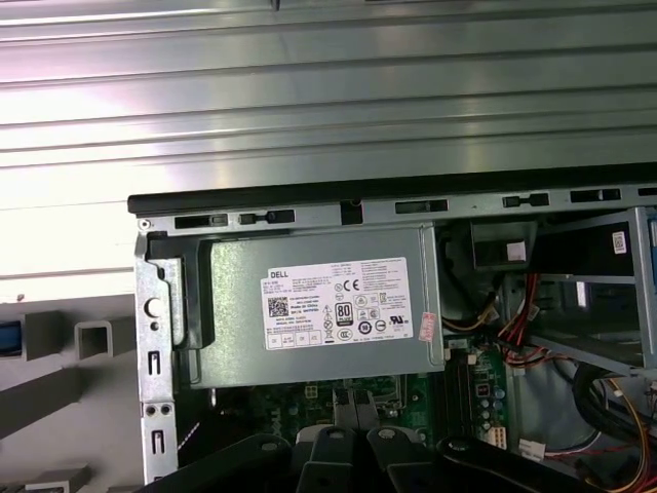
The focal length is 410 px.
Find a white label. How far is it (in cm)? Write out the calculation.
Position in the image: (343, 302)
Edge pixels: (263, 309), (408, 297)
Apparent size = √((408 - 263)² + (309 - 297)²) = 145 px
Real size ≈ 7.6 cm
Depth = focal length · real size / apparent size = 410 · 7.6 / 145 = 21.5 cm
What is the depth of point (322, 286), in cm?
21.4
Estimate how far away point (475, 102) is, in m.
0.383
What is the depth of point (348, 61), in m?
0.383
